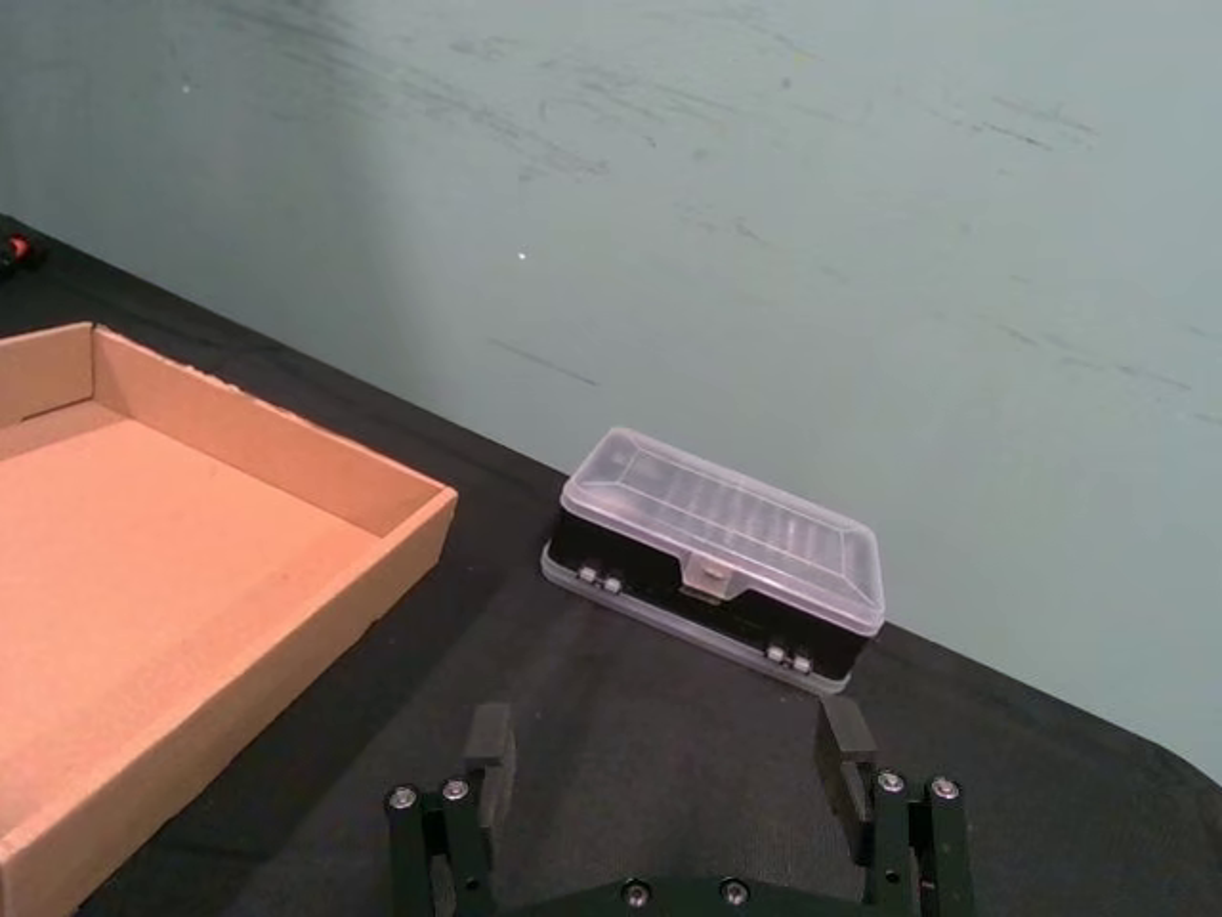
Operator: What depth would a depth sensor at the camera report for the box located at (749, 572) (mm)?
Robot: 333 mm
